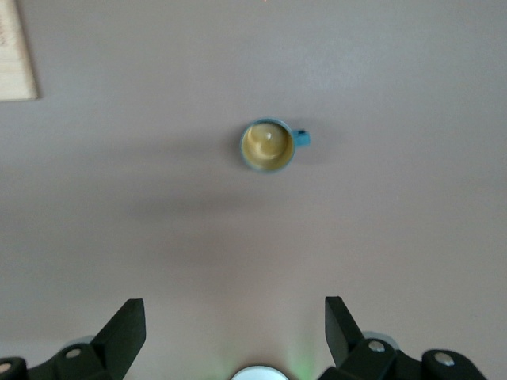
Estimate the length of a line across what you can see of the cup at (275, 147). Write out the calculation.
True span ≈ 9.3 cm
Edges: (252, 123), (289, 161)
Span in the image = sqrt((289 - 252)^2 + (161 - 123)^2) = 53 px
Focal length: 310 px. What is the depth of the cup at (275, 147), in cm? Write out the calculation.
Distance = focal length * true span / span in the image = 310 * 9.3 / 53 = 54.4 cm
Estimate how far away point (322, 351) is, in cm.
67.4
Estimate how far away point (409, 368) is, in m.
0.099
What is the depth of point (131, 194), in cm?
59.4
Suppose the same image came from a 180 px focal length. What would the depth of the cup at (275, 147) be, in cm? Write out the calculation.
Distance = focal length * true span / span in the image = 180 * 9.3 / 53 = 31.6 cm
